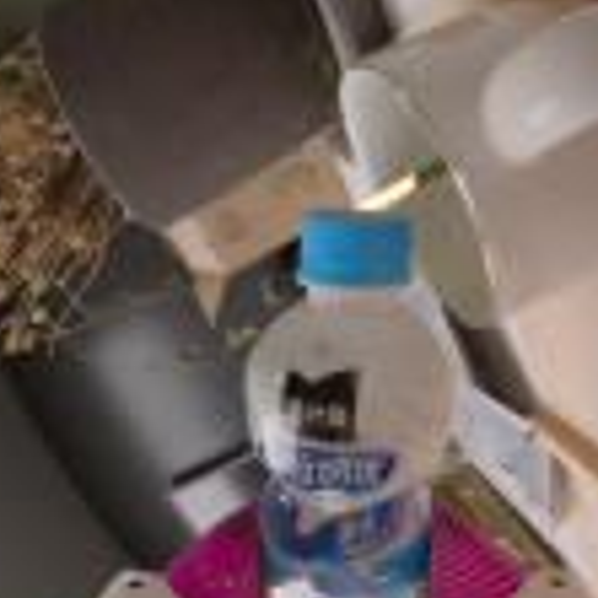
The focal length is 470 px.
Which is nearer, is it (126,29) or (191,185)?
(126,29)

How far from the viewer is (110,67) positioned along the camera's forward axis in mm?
238

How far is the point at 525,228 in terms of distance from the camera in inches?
3.63

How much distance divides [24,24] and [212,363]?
2.682 meters

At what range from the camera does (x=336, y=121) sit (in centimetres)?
34.7

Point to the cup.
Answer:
(498, 99)

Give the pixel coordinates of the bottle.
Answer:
[347, 482]

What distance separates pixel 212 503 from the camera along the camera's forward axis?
2.463 meters

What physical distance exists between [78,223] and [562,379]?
38.1 cm

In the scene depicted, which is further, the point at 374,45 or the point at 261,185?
the point at 261,185

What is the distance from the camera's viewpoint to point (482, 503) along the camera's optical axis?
64.2 cm

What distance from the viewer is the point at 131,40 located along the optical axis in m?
0.236

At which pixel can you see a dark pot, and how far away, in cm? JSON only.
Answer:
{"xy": [164, 40], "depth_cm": 24.0}

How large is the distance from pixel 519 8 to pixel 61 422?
2932mm

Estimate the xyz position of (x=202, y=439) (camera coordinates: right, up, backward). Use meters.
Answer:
(-0.554, -0.770, -2.514)

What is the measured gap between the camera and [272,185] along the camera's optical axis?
0.647 metres

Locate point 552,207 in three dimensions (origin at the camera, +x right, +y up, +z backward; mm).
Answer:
(55, 21, -91)

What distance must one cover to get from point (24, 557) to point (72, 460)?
80.5cm

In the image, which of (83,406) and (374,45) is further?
(83,406)

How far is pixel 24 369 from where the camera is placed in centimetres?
245.7
